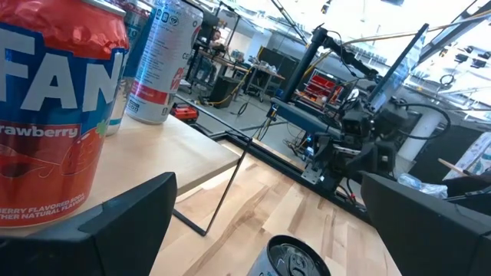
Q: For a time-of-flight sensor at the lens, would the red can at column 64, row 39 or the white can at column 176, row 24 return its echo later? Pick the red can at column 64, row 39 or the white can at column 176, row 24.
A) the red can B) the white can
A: B
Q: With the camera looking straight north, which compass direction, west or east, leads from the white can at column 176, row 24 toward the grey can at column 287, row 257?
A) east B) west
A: A
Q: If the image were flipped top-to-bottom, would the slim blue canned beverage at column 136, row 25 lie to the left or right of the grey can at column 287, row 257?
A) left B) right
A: A
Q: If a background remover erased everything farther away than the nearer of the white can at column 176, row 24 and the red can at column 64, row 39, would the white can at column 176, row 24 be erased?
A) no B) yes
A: B
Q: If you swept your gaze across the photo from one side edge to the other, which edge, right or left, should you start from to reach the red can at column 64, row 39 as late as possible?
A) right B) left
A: A
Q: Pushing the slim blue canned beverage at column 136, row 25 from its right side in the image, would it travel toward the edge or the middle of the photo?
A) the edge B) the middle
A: A
